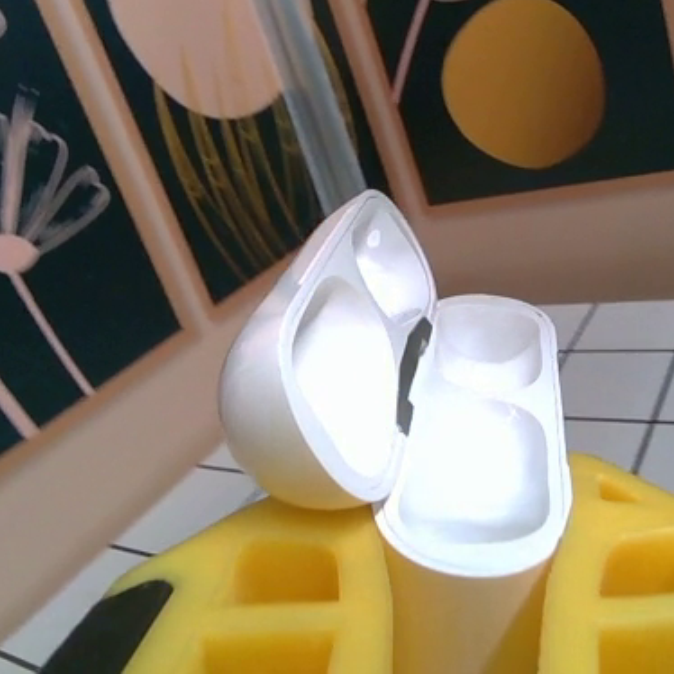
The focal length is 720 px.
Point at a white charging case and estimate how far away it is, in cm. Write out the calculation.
Pixel: (469, 489)
Edge pixels: (265, 300), (566, 521)
Size in pixels = √((566 - 265)² + (521 - 300)²) = 373 px
True size ≈ 3.8 cm
Depth = focal length × true size / size in pixels = 720 × 3.8 / 373 = 7.3 cm
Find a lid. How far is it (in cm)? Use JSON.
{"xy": [318, 375], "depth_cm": 7.4}
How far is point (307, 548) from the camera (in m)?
0.068
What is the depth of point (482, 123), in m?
0.780
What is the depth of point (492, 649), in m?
0.069
